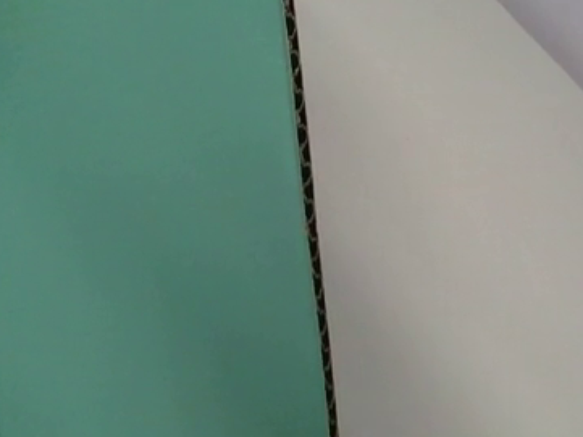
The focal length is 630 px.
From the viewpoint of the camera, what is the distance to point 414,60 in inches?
16.44

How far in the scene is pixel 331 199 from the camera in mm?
319

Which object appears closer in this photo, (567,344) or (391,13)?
(567,344)

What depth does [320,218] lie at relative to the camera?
308 millimetres

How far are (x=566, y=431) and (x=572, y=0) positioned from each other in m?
0.335

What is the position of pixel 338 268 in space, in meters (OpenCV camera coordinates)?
(0.022, 0.024, 0.297)

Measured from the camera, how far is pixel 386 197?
0.338 meters

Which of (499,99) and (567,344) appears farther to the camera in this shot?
(499,99)

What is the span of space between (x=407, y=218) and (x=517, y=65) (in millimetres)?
212

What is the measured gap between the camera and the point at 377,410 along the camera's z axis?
26.5 cm

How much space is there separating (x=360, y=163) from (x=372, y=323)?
9.5 centimetres

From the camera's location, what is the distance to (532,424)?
0.295m

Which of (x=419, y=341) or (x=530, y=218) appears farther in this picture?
(x=530, y=218)

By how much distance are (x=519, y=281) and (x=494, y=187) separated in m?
0.065

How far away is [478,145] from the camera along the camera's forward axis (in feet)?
1.308

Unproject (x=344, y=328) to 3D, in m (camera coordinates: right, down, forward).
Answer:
(0.024, 0.049, 0.280)

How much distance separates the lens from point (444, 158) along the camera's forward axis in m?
0.377

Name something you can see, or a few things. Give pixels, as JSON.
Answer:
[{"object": "teal panel", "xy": [115, 216]}]
